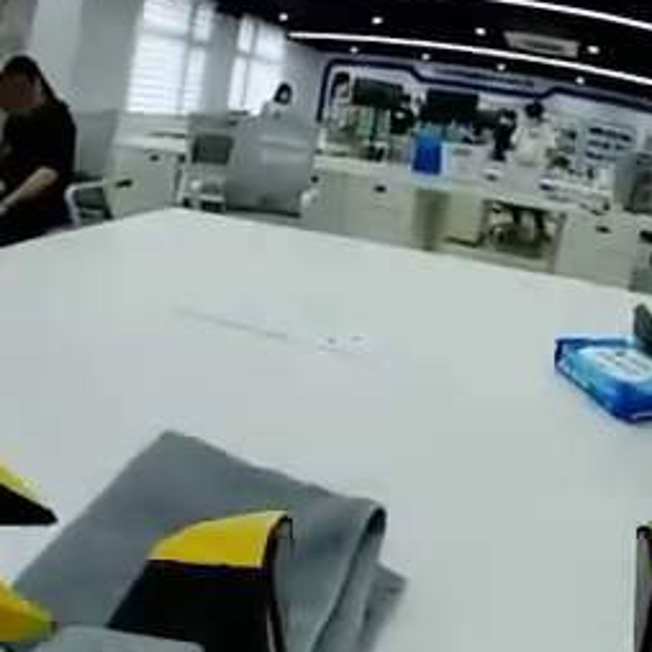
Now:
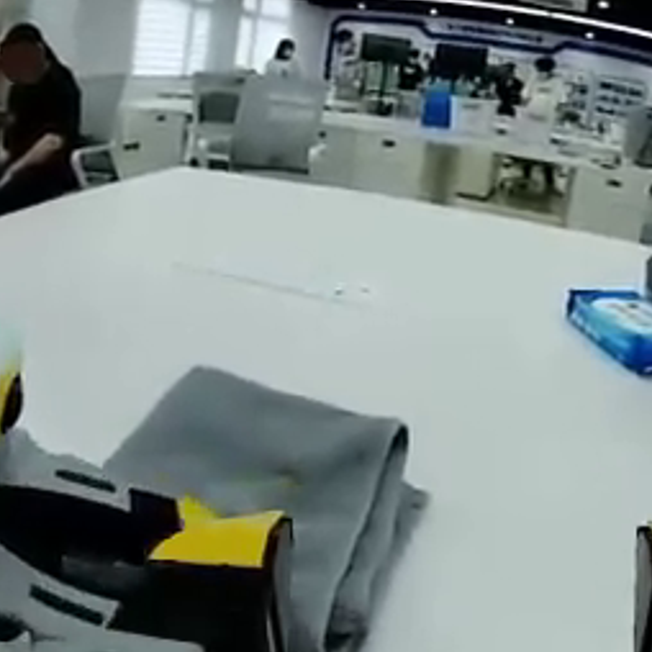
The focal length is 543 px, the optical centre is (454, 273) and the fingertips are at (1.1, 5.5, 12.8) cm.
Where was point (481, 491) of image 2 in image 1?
[465, 551]
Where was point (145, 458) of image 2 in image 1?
[108, 528]
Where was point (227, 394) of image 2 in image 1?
[196, 464]
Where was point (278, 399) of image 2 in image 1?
[249, 472]
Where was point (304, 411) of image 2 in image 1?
[276, 488]
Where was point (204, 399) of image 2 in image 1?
[172, 468]
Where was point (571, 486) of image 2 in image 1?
[555, 534]
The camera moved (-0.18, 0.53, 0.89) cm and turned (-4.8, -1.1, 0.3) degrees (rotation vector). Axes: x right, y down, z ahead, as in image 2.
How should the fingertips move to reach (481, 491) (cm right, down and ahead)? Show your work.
Match in image 1: (465, 551)
Lens distortion: too large to triangulate
Depth ≈ 34.6 cm
Right of the camera ≈ 1.8 cm
Down from the camera ≈ 14.8 cm
Offset = (right, down, depth) - fingertips = (1.8, 14.8, 34.6) - (1.1, 5.5, 12.8) = (0.7, 9.3, 21.8) cm
If I closed now, would that point be between the fingertips? no
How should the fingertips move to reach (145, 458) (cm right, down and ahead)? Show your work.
Match in image 1: (108, 528)
Lens distortion: too large to triangulate
Depth ≈ 27.9 cm
Right of the camera ≈ -18.9 cm
Down from the camera ≈ 11.3 cm
Offset = (right, down, depth) - fingertips = (-18.9, 11.3, 27.9) - (1.1, 5.5, 12.8) = (-20.0, 5.8, 15.1) cm
If I closed now, would that point be between the fingertips? no
